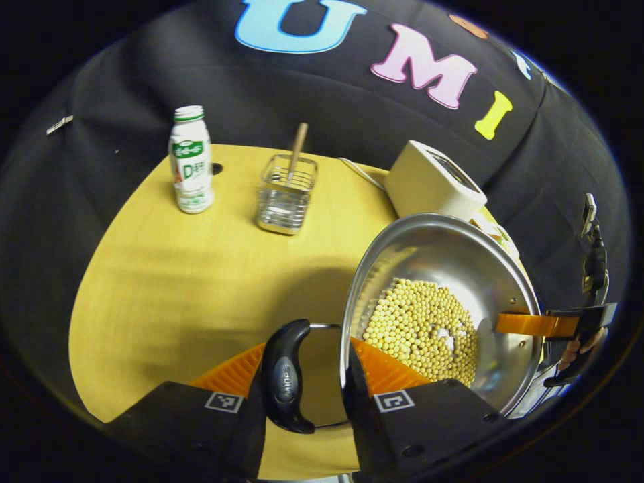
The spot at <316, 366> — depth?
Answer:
21cm or so.
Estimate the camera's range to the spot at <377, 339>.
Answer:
The camera is 17cm from the spot at <377, 339>.
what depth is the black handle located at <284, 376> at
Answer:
Roughly 8cm from the viewpoint.
